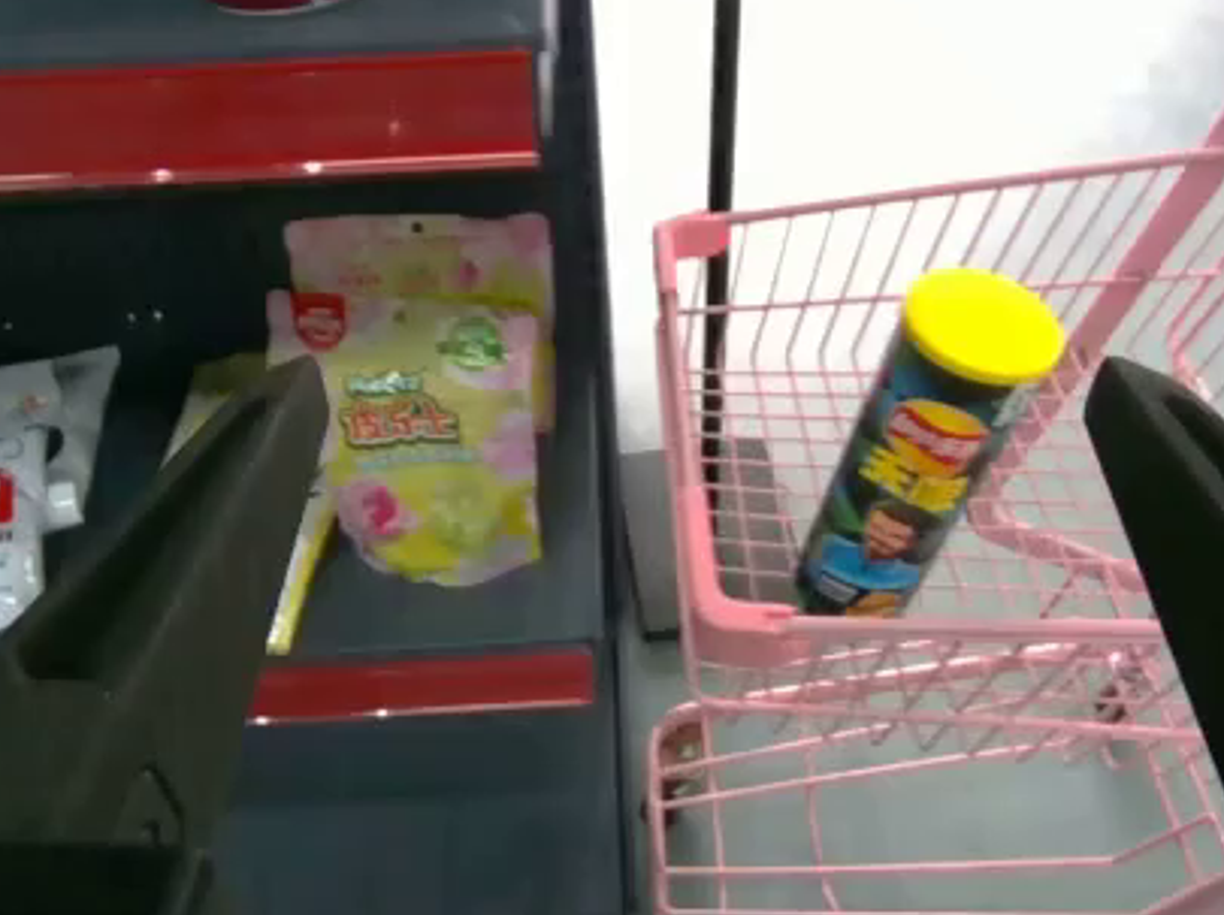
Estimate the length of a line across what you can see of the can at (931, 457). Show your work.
True size ≈ 6.0 cm
Endpoints: (855, 419), (977, 480)
Size in pixels = sqrt((977 - 855)^2 + (480 - 419)^2) = 136 px
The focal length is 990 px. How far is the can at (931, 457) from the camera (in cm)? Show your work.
Depth = focal length * true size / size in pixels = 990 * 6.0 / 136 = 43.7 cm
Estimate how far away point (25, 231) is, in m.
0.73
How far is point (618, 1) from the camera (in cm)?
231.6
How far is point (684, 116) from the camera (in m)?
2.06
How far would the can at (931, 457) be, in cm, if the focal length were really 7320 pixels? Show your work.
Depth = focal length * true size / size in pixels = 7320 * 6.0 / 136 = 322.9 cm
